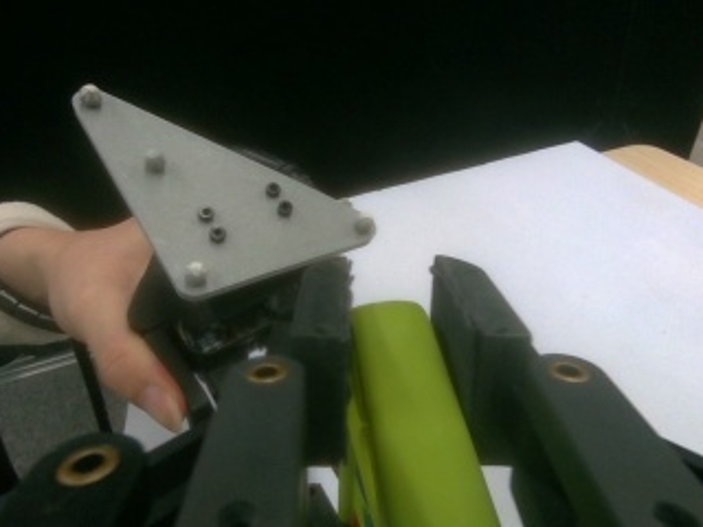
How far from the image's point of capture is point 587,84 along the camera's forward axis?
1304 millimetres

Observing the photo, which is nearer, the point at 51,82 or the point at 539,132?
the point at 51,82

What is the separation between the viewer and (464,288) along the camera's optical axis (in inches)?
3.65

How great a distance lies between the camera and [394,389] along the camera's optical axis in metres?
0.08

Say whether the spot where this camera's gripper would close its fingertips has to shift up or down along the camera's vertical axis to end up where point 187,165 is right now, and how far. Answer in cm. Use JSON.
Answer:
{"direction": "up", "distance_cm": 3.6}

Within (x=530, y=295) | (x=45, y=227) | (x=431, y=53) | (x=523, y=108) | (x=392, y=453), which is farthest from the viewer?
(x=523, y=108)

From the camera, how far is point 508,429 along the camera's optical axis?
0.260ft

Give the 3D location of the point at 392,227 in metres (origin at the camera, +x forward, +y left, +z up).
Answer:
(0.464, -0.039, 0.035)

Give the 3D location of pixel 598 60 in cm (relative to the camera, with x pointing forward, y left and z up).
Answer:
(128.7, -66.8, 55.0)

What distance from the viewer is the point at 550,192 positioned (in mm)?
481

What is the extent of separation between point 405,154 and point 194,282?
3.291ft

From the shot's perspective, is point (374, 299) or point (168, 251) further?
point (374, 299)

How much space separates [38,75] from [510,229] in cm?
65.3

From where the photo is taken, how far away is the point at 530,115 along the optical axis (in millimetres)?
1238

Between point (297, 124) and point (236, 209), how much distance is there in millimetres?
810

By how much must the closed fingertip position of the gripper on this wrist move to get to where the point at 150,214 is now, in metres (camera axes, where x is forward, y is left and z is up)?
(0.011, 0.060, 0.022)

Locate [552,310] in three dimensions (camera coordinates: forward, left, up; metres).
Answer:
(0.349, -0.147, -0.035)

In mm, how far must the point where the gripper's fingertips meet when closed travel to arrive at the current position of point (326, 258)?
30

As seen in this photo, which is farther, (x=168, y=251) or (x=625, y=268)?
(x=625, y=268)

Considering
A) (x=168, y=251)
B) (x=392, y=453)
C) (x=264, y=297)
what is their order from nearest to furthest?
1. (x=392, y=453)
2. (x=168, y=251)
3. (x=264, y=297)

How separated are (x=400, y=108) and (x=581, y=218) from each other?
0.66m

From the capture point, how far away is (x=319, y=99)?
90.5cm

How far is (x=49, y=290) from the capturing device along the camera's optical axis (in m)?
0.20

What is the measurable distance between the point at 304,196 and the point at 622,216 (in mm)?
393

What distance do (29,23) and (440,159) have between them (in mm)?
823

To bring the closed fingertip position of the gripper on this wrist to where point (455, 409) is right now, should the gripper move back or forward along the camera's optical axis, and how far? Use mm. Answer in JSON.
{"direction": "back", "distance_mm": 33}

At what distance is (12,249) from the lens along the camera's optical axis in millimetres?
220
